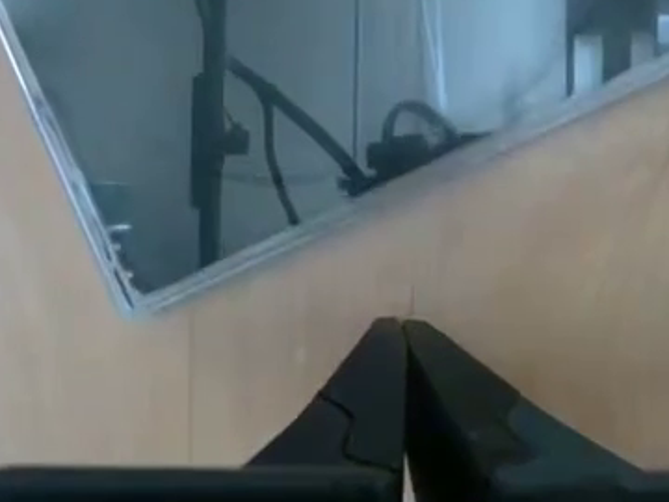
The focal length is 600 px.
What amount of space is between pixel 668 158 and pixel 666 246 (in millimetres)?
14

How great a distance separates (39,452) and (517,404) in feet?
0.290

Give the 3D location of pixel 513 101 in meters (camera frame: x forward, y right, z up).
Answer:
(0.097, 0.029, 0.024)

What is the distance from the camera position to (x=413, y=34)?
0.324 ft

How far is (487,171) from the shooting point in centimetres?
9.8

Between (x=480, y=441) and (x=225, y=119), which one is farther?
(x=225, y=119)

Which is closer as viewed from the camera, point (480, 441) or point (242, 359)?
point (480, 441)

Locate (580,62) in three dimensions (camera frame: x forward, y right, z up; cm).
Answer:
(9.6, 3.9, 3.0)

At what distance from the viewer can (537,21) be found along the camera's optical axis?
96 millimetres

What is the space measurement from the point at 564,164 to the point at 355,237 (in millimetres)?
36

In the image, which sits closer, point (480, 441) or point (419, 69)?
point (480, 441)

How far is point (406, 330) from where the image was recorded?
0.330 ft

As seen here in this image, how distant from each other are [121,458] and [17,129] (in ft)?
0.206

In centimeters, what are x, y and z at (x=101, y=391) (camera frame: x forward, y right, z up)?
(11.0, -4.2, -2.6)

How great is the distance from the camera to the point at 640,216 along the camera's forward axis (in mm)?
95

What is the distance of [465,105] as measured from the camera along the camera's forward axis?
0.323 ft

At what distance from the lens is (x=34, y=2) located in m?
0.108

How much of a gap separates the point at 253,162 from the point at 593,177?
56 mm

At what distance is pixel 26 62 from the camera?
0.356ft

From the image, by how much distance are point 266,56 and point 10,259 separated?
2.35 inches

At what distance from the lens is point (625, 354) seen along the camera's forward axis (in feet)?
0.317
